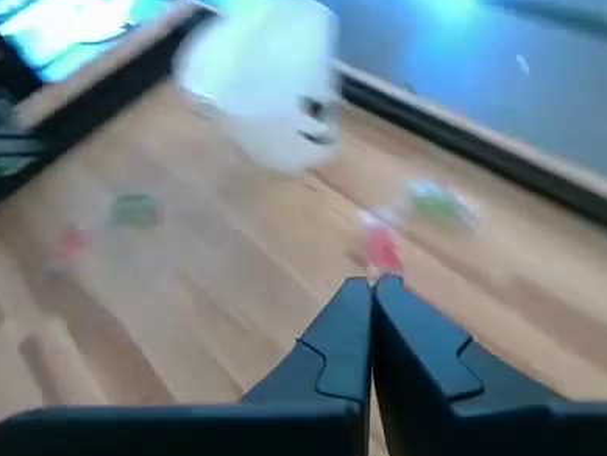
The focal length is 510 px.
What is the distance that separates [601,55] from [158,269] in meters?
1.744

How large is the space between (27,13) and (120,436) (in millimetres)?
3376

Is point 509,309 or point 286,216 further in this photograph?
point 286,216

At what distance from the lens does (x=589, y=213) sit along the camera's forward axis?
0.382 metres

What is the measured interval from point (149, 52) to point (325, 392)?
73.6 centimetres

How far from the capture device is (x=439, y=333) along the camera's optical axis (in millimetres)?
77

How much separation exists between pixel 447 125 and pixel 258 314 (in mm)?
246

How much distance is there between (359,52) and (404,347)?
2153 mm

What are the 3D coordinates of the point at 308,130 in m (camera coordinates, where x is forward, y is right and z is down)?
(0.473, 0.005, -0.092)

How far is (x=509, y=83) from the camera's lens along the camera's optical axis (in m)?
1.696

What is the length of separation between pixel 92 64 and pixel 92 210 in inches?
11.82

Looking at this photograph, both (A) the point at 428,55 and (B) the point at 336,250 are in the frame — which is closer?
(B) the point at 336,250

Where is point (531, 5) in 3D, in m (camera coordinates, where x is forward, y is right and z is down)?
(1.916, 0.897, -0.876)

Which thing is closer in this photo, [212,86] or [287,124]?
[287,124]

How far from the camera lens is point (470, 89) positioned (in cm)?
173.7

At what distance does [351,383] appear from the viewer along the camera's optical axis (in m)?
0.063

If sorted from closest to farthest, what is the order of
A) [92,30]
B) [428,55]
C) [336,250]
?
[336,250] → [428,55] → [92,30]

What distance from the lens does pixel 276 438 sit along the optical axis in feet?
0.116

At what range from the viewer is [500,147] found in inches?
17.22

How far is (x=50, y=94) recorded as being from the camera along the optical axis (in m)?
0.746

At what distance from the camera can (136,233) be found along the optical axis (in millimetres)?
529

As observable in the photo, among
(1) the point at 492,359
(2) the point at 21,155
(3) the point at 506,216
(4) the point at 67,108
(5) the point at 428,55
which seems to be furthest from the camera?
(5) the point at 428,55

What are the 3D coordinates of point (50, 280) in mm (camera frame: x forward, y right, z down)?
(526, -256, 53)
